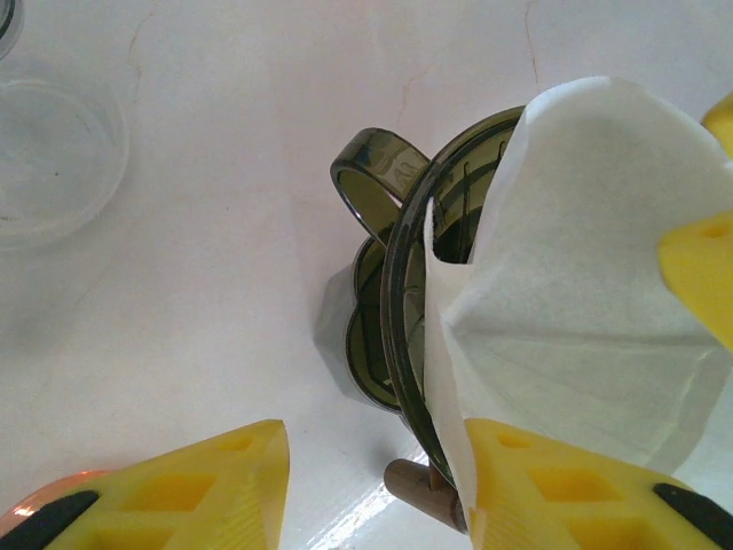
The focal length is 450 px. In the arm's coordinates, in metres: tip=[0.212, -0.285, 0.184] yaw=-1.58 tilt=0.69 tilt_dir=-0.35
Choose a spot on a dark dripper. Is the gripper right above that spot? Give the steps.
Dark dripper: pixel (395, 269)
Spot straight below the gripper: (297, 393)
Gap right in the image ≈ 0.006 m
Gap up in the image ≈ 0.037 m
Image right, in the arm's axes = (cos(yaw), sin(yaw)) = (cos(-1.58), sin(-1.58)) = (-0.009, -1.000)
Image up, in the arm's axes = (-sin(yaw), cos(yaw)) = (1.000, -0.009)
Move = gap right × image right + gap up × image up = 0.006 × (-0.009, -1.000) + 0.037 × (1.000, -0.009) = (0.037, -0.006) m
New position = tip + move = (0.212, -0.285) + (0.037, -0.006) = (0.249, -0.291) m
Distance to move = √(0.037² + (-0.006)²) = 0.037 m
Lined up (within 0.02 m)? 0.037 ≥ 0.02, so no
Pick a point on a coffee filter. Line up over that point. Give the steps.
Coffee filter: pixel (584, 287)
Spot straight below the gripper: (297, 393)
Gap right in the image ≈ 0.072 m
Gap up in the image ≈ 0.038 m
Image right, in the arm's axes = (cos(yaw), sin(yaw)) = (cos(-1.58), sin(-1.58)) = (-0.009, -1.000)
Image up, in the arm's axes = (-sin(yaw), cos(yaw)) = (1.000, -0.009)
Move = gap right × image right + gap up × image up = 0.072 × (-0.009, -1.000) + 0.038 × (1.000, -0.009) = (0.037, -0.072) m
New position = tip + move = (0.212, -0.285) + (0.037, -0.072) = (0.249, -0.357) m
Distance to move = √(0.037² + (-0.072)²) = 0.081 m
Already lined up (within 0.02 m)? 0.081 ≥ 0.02, so no
